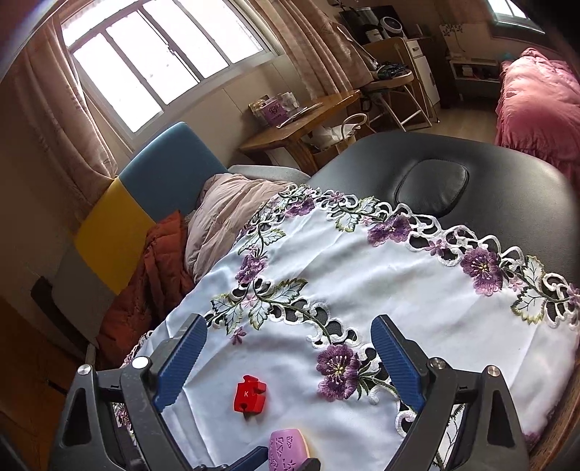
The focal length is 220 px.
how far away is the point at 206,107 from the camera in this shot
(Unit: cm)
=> 99.7
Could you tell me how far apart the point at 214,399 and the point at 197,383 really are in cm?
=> 4.7
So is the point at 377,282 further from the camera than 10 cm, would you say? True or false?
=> True
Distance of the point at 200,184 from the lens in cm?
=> 85.4
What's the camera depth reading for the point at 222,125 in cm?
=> 107.7
